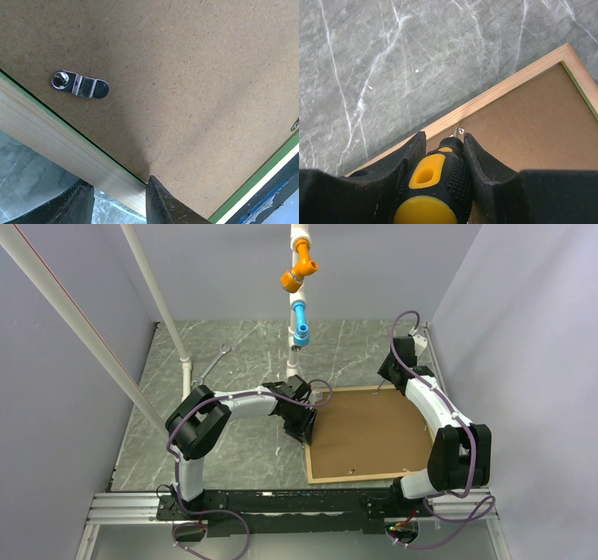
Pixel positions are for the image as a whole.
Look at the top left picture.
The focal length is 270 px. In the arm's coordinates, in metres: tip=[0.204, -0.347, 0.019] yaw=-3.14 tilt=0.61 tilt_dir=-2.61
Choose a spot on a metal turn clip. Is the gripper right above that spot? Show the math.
Metal turn clip: pixel (81, 84)
Where the gripper would land: (119, 179)
Offset right in the picture ≈ -0.017 m
Offset up in the picture ≈ 0.059 m
Picture right, in the arm's axes = (cos(yaw), sin(yaw)) = (cos(-3.14), sin(-3.14)) = (-1.000, -0.002)
Picture up, in the arm's axes = (-sin(yaw), cos(yaw)) = (0.002, -1.000)
Move = offset right × picture right + offset up × picture up = -0.017 × (-1.000, -0.002) + 0.059 × (0.002, -1.000) = (0.017, -0.059) m
New position = tip + move = (0.204, -0.347) + (0.017, -0.059) = (0.221, -0.406) m
Distance to move = √(0.017² + (-0.059)²) = 0.061 m
Lined up (within 0.02 m)? 0.061 ≥ 0.02, so no
